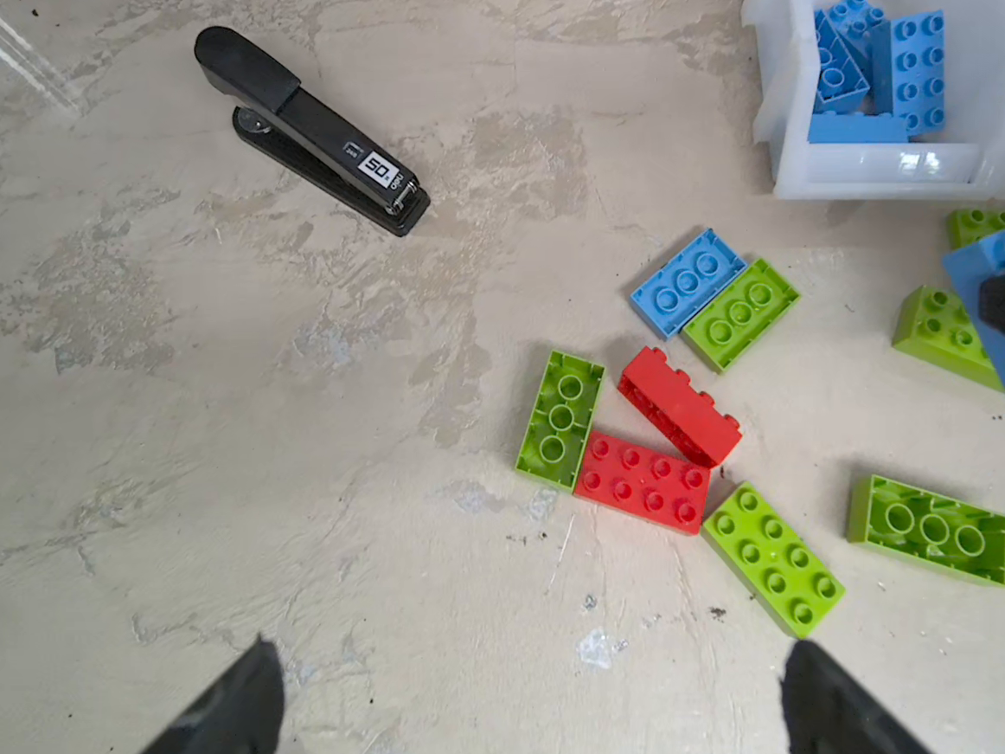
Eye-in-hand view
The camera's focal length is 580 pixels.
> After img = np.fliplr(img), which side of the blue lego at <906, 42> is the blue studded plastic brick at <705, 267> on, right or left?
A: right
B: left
A
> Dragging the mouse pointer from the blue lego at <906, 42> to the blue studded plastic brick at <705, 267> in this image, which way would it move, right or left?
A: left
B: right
A
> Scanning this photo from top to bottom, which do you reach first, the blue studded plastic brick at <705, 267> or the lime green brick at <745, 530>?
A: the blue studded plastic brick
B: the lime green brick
A
